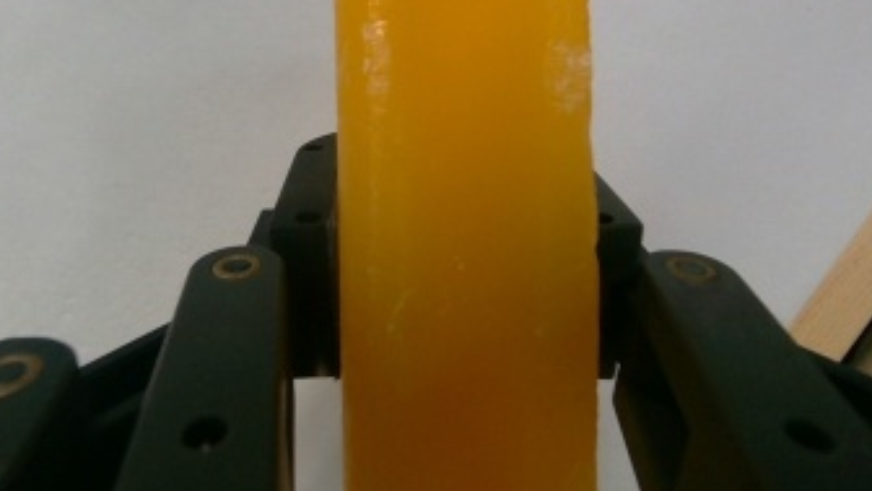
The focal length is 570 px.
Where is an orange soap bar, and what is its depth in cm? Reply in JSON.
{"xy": [465, 164], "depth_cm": 7.3}
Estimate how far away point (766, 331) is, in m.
0.064
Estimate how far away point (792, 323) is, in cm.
15.9
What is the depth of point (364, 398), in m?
0.074
